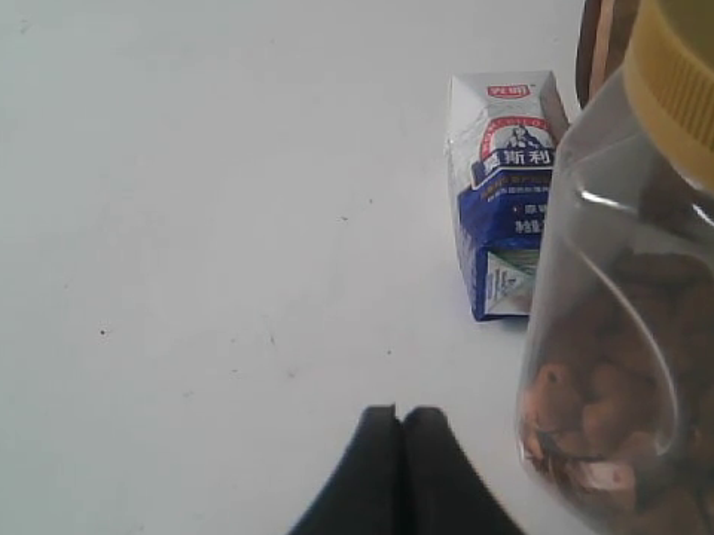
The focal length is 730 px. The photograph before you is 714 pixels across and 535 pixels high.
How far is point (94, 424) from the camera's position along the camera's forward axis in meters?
0.26

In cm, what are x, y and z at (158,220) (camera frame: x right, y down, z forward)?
(-8.7, -2.1, 32.7)

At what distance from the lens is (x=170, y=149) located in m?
0.36

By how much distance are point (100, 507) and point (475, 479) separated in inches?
7.02

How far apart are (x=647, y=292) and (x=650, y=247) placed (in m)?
0.01

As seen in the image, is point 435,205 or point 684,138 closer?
point 684,138

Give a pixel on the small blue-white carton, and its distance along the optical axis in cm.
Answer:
(505, 193), 25.0 cm

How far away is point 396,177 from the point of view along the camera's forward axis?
1.106ft

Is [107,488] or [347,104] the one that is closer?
[107,488]

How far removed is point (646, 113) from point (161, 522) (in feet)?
0.61

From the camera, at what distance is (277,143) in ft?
1.18

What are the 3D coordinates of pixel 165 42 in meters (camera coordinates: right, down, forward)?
(-0.111, -0.131, 0.434)

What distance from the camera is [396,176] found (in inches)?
13.30

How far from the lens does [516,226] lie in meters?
0.24

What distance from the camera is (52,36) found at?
44.5cm

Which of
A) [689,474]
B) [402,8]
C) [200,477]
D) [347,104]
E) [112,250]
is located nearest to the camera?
[689,474]

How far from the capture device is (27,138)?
376 millimetres

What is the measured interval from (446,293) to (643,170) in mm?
158
